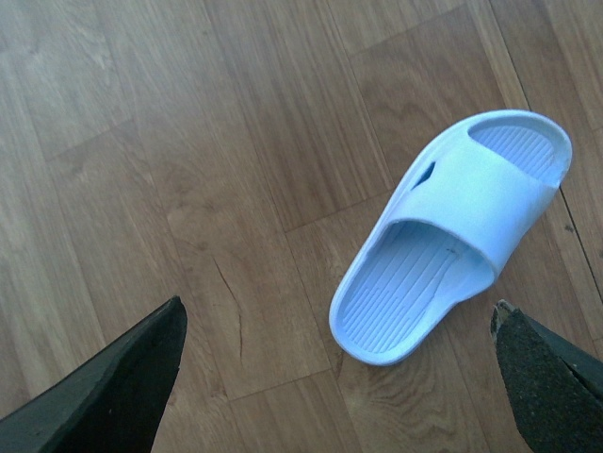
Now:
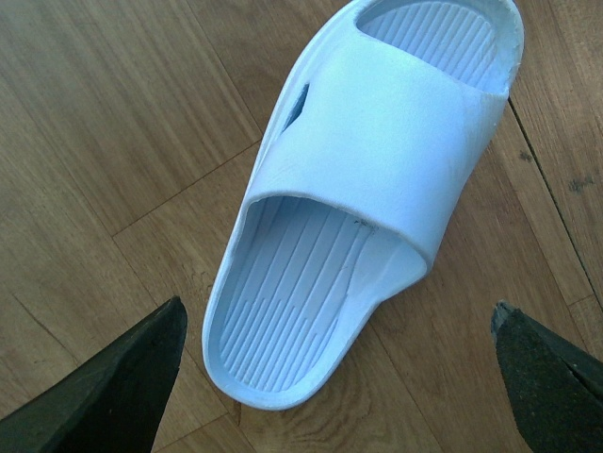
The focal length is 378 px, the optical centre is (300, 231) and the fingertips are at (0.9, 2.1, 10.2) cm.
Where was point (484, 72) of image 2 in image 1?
[544, 171]
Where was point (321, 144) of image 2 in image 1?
[441, 197]
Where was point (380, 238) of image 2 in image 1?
[463, 262]
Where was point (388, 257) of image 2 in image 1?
[466, 275]
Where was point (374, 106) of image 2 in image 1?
[474, 180]
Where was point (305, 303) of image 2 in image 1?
[405, 296]
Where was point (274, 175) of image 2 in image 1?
[411, 209]
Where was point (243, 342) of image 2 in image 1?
[359, 314]
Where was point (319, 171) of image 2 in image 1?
[439, 211]
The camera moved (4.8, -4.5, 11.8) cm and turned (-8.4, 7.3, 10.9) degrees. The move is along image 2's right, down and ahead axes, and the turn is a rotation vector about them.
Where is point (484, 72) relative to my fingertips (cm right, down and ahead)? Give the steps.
In image 1: (544, 171)
Lens distortion: small, but the parallax is too slight for a reliable depth
Depth ≈ 17.7 cm
Right of the camera ≈ 8.7 cm
Down from the camera ≈ -7.6 cm
From the fingertips = (right, down, depth) − fingertips = (8.7, -7.6, 17.7) − (0.9, 2.1, 10.2) = (7.8, -9.7, 7.5) cm
If I closed now, would that point be between the fingertips? no
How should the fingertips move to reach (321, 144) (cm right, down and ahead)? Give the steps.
In image 1: (441, 197)
Lens distortion: small
With the camera's turn undone = (441, 197) rotated by (8.4, -7.3, -10.9) degrees = (378, 121)
Disparity in x = 378 − 321 = 57 px
Pixels from centre = 378 − 300 = 78 px
Depth = (focal length × move right − pixels from centre × move ahead) ÷ disparity = (378 × 4.8 − 78 × 11.8) ÷ 57 = (1814.4 − 920.4) ÷ 57 = 894 ÷ 57 = 15.7 cm
Right of the camera = (x − centre x) × depth ÷ focal length = (321 − 300) × 15.7 ÷ 378 = 0.9 cm
Down from the camera = (y − centre y) × depth ÷ focal length = (144 − 231) × 15.7 ÷ 378 = -3.6 cm
From the fingertips = (right, down, depth) − fingertips = (0.9, -3.6, 15.7) − (0.9, 2.1, 10.2) = (0.0, -5.7, 5.5) cm
If I closed now, would that point be between the fingertips? no
